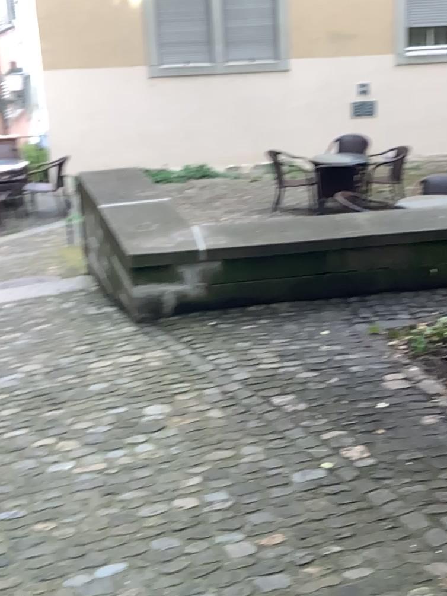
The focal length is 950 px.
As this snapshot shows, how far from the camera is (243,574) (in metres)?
2.75

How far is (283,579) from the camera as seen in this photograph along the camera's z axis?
271 cm

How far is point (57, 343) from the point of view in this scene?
5.05 meters

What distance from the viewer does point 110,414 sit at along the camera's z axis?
4003 mm

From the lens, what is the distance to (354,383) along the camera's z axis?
13.6ft

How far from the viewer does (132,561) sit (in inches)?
113

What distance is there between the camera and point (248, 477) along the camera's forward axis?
132 inches

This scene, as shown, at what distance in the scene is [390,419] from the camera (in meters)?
3.77

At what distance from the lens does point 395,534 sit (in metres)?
2.92
